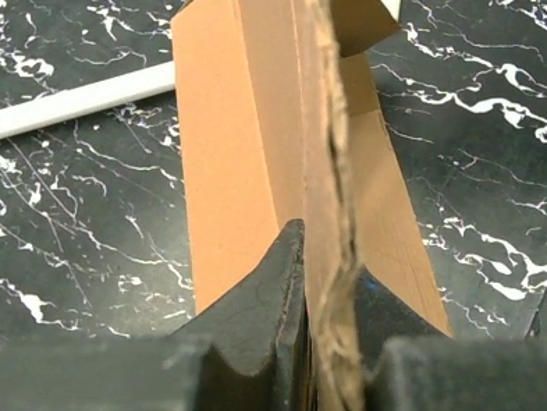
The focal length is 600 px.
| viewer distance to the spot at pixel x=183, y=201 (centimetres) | 53 |
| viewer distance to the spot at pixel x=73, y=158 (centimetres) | 56 |
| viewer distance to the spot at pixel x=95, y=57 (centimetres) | 62 |
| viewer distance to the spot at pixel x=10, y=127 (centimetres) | 57 |
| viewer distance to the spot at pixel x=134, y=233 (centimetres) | 52 |
